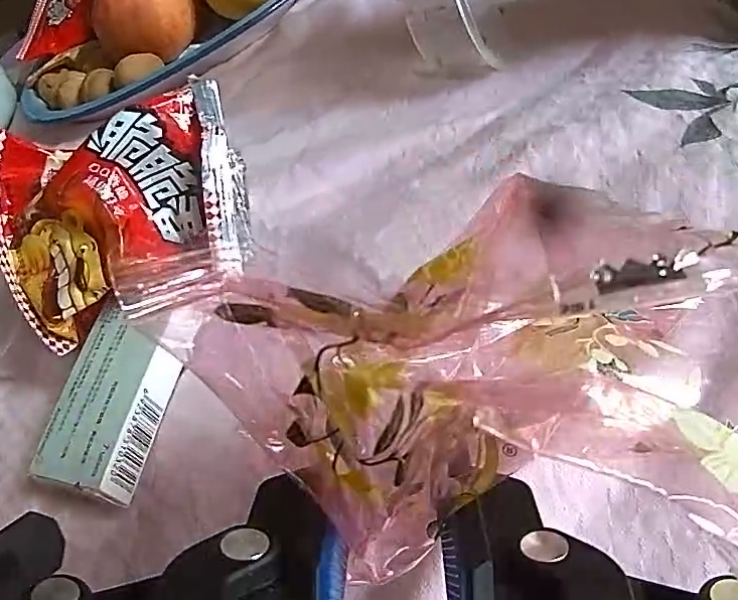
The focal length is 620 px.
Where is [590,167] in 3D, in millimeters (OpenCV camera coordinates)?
(77, -46, 204)

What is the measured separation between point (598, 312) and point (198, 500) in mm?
136

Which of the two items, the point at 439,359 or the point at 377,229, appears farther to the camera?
the point at 377,229

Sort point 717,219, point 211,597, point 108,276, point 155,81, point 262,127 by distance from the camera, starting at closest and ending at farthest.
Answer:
point 211,597 → point 717,219 → point 108,276 → point 262,127 → point 155,81

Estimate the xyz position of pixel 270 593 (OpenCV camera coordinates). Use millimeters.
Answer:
(-13, 39, 76)

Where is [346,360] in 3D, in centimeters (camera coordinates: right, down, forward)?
(-0.4, 1.1, 10.8)

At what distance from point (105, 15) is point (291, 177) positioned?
0.228m

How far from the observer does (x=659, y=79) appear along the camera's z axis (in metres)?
0.217

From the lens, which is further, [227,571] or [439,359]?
[439,359]

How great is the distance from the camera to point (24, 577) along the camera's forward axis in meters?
0.132

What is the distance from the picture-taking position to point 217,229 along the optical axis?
0.208 metres

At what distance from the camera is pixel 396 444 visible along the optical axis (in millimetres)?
102

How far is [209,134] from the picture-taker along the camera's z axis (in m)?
0.205

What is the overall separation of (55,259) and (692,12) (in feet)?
0.963

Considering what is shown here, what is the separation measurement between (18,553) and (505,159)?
205mm

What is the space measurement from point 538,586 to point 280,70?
12.23 inches

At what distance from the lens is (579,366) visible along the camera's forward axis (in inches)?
4.31

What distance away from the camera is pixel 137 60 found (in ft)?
1.203

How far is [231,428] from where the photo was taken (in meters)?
0.196

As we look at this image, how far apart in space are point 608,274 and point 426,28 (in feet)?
0.585

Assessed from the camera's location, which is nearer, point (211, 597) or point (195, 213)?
point (211, 597)

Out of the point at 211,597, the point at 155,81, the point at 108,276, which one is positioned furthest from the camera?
the point at 155,81

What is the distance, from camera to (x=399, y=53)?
0.979 feet
